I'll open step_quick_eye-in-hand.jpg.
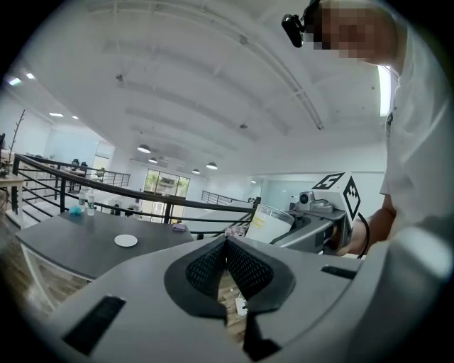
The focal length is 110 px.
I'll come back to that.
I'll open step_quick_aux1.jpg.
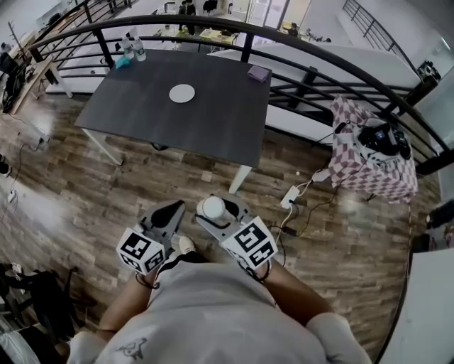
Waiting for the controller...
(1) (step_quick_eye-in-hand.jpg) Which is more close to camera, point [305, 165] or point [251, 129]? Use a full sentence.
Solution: In the depth comparison of point [305, 165] and point [251, 129], the closer one is point [305, 165].
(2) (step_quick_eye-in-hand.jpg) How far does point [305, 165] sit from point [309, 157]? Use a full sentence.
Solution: The vector from point [309, 157] to point [305, 165] has a length of 0.28 m.
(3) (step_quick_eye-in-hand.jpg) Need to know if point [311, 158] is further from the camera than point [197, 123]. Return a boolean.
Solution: false
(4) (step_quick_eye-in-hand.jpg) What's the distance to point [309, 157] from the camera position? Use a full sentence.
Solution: Point [309, 157] lies at roughly 2.69 m from the camera.
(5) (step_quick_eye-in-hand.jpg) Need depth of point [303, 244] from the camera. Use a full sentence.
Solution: Seen from the camera, point [303, 244] lies at a depth of 0.10 m.
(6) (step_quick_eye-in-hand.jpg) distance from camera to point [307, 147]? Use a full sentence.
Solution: Looking through the camera, point [307, 147] is about 2.77 m away.
